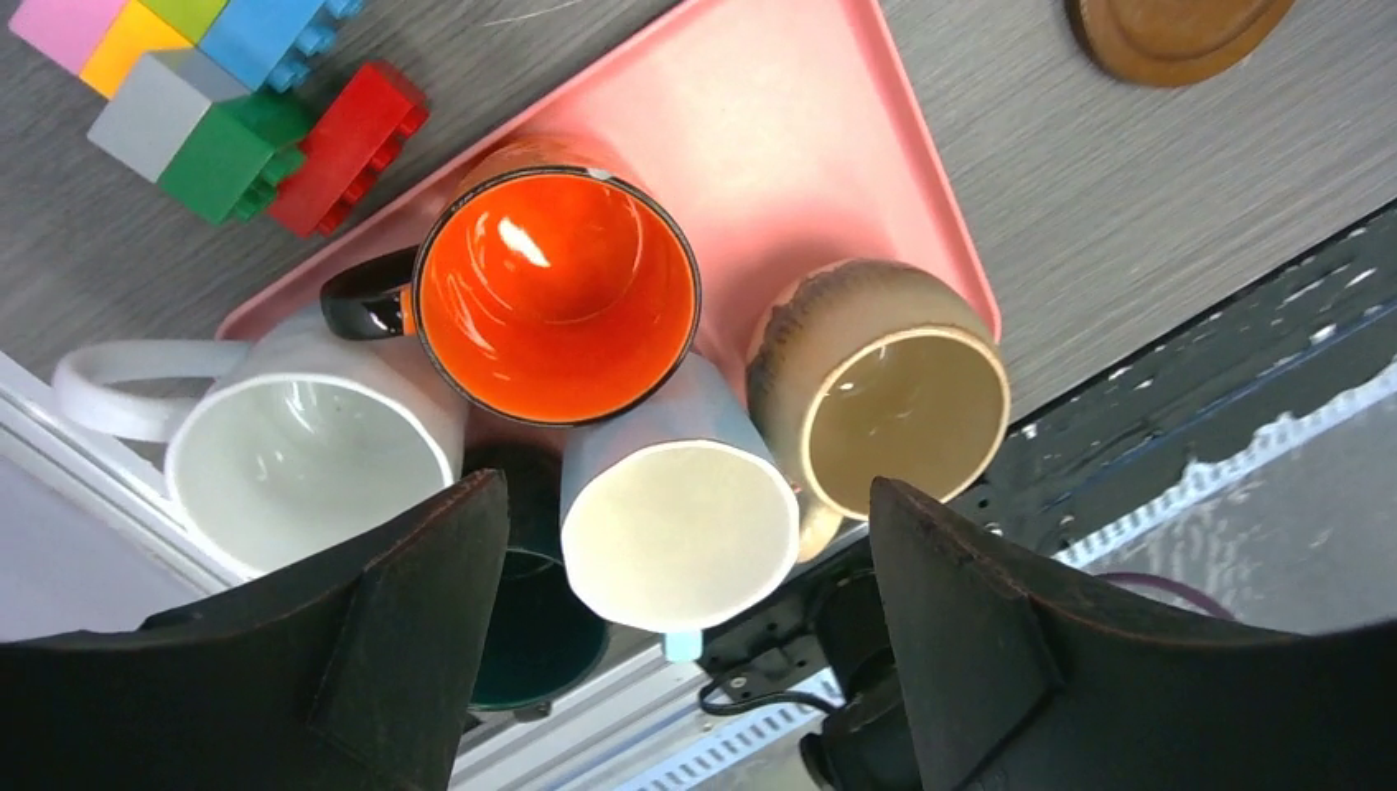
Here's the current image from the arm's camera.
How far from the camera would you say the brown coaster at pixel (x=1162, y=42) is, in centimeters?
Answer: ~29.8 centimeters
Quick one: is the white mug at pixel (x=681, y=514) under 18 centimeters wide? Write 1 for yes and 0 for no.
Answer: 1
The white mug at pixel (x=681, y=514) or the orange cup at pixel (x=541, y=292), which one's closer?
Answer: The white mug
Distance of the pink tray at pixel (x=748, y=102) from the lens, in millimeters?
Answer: ~287 millimeters
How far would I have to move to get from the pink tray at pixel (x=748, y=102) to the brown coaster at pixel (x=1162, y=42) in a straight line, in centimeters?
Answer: ~17.9 centimeters
